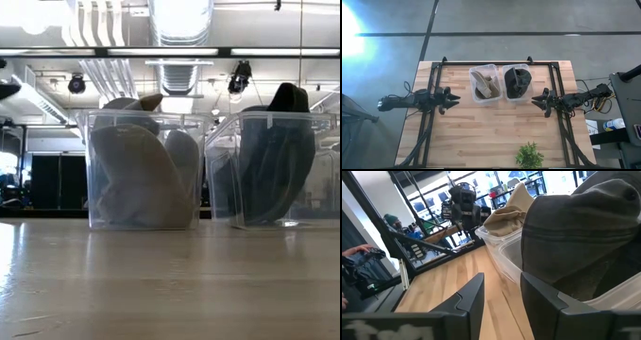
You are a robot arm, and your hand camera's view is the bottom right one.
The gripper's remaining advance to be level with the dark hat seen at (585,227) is 5cm.
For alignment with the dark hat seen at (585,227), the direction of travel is right.
